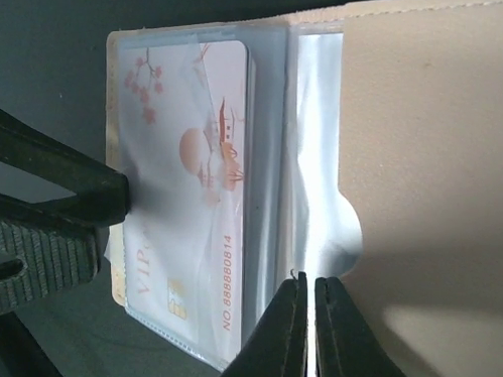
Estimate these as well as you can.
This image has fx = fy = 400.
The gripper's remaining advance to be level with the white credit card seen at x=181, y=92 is 1.4 inches.
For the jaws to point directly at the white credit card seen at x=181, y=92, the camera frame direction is up.
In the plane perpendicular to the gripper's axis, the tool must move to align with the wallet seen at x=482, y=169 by 1.3 inches right and 1.5 inches up.
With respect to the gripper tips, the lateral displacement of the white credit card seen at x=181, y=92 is 1.5 inches left.
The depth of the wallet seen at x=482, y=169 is 2.9 inches.
